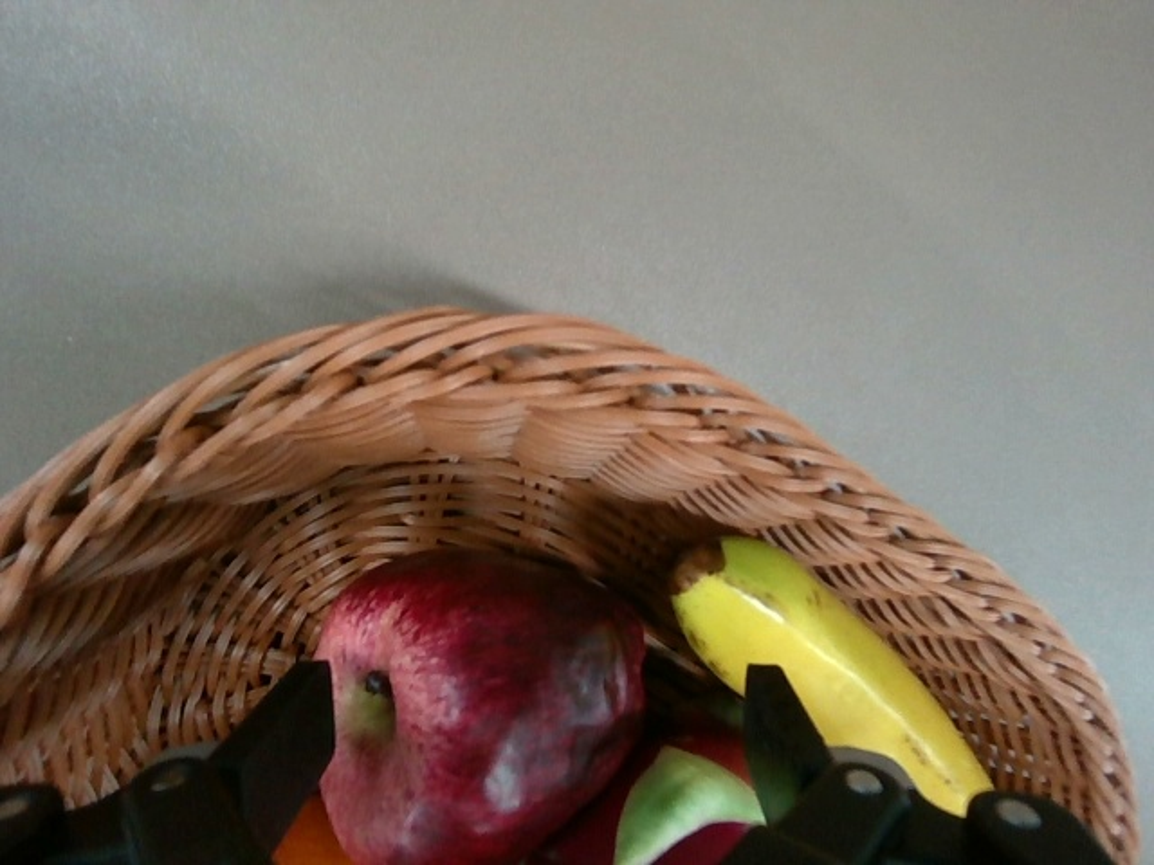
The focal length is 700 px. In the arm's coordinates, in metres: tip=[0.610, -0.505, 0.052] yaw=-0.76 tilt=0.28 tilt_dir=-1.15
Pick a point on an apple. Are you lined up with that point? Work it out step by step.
Apple: pixel (484, 703)
Going straight down, the gripper lands at: (538, 704)
Offset right in the image: about -0.015 m
Offset up in the image: about 0.015 m
Image right, in the arm's axes = (cos(yaw), sin(yaw)) = (cos(-0.76), sin(-0.76)) = (0.725, -0.689)
Image up, in the arm's axes = (-sin(yaw), cos(yaw)) = (0.689, 0.725)
Move = offset right * image right + offset up * image up = -0.015 * (0.725, -0.689) + 0.015 * (0.689, 0.725) = (-0.001, 0.021) m
Target = tip + move = (0.610, -0.505) + (-0.001, 0.021) = (0.609, -0.484) m
Distance to move = sqrt((-0.001)^2 + 0.021^2) = 0.021 m
Lined up (within 0.02 m)? 0.021 >= 0.02, so no
